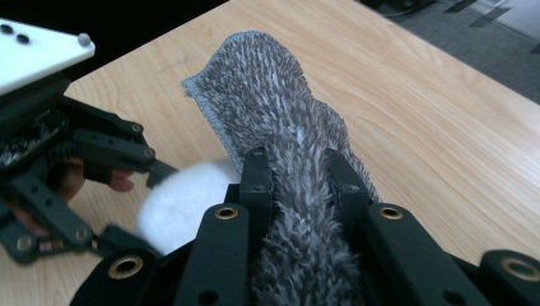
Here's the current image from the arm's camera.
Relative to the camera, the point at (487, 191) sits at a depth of 23.9 centimetres.
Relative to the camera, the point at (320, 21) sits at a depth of 38.3 centimetres.
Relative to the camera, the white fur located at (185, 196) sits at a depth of 16.4 centimetres.
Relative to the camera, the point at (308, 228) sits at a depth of 7.4 centimetres.
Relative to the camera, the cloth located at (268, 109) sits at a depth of 9.7 centimetres.
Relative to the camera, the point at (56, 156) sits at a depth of 16.3 centimetres.
